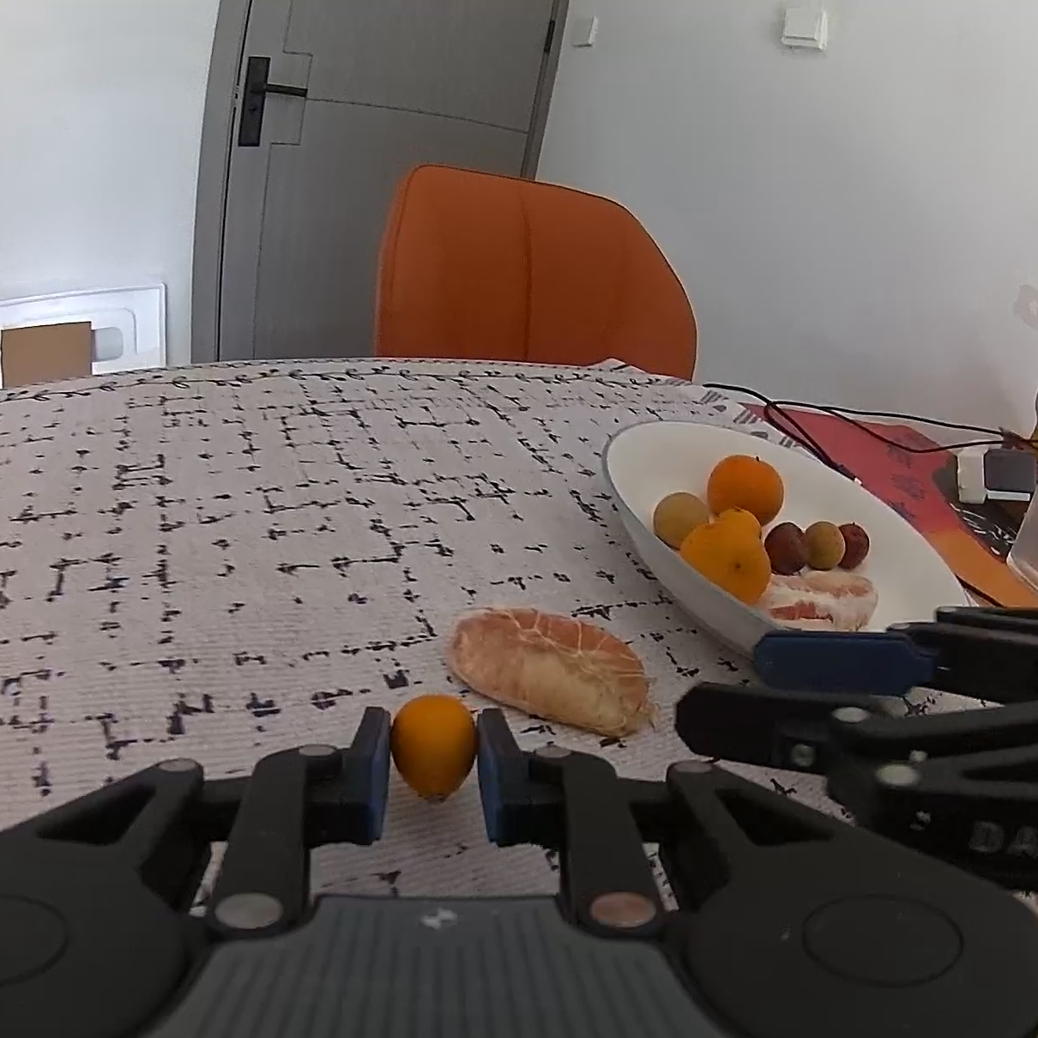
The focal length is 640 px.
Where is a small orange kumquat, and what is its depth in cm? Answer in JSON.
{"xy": [434, 745], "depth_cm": 13.8}
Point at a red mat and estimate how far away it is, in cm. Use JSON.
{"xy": [900, 491], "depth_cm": 47.0}
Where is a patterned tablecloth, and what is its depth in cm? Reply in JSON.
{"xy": [185, 531], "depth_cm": 24.6}
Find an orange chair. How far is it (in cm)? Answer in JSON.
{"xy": [528, 265], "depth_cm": 74.4}
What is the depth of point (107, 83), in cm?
98.8
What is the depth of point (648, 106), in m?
1.080
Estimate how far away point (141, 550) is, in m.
0.232
